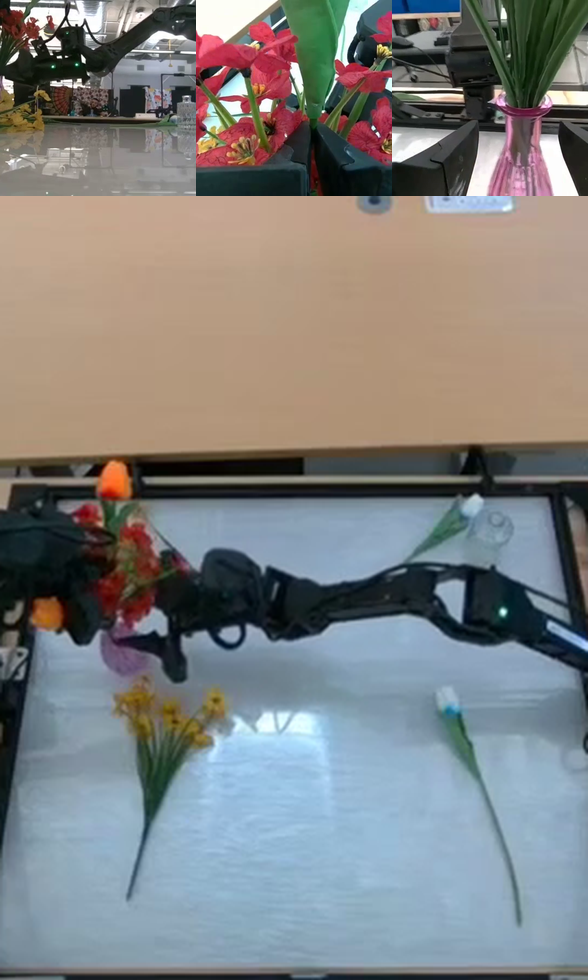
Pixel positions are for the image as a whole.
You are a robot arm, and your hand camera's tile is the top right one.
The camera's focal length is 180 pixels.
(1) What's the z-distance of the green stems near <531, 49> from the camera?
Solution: Maybe 10.6 cm.
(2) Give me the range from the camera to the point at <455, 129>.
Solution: Its depth is about 32.3 cm.
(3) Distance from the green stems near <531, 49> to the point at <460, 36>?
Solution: approx 18.2 cm
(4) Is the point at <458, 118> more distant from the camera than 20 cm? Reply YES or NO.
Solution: YES
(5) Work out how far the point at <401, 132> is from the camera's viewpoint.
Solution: Around 33.5 cm.
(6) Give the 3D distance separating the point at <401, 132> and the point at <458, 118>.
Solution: The distance is about 10.7 cm.
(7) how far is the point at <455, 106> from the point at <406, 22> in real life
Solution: Roughly 256.3 cm in a straight line.
